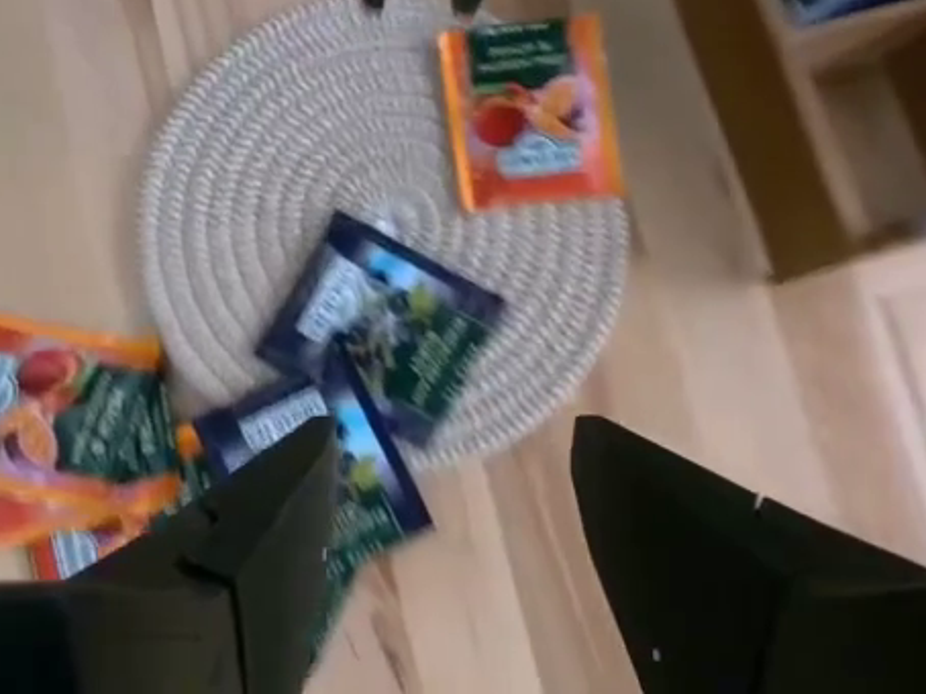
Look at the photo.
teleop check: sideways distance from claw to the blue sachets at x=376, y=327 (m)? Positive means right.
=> -0.02
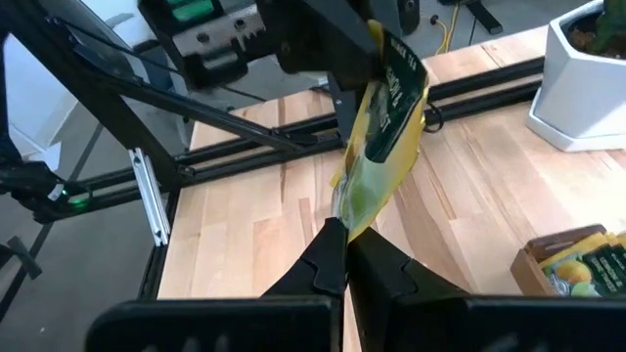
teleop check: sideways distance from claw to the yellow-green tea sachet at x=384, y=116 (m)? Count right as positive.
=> +0.01
